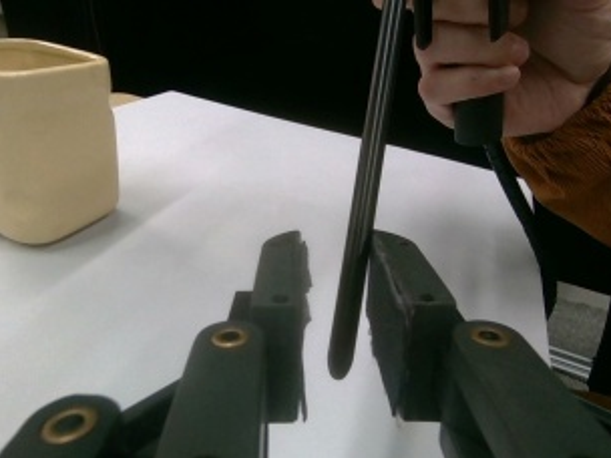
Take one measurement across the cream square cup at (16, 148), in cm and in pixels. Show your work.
Actual size ~ 13.7 cm
Endpoints: (6, 38), (25, 242)
Size in pixels = sqrt((25 - 6)**2 + (242 - 38)**2) = 205 px
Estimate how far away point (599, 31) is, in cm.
21.8
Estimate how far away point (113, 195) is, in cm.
31.3
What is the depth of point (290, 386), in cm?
8.0
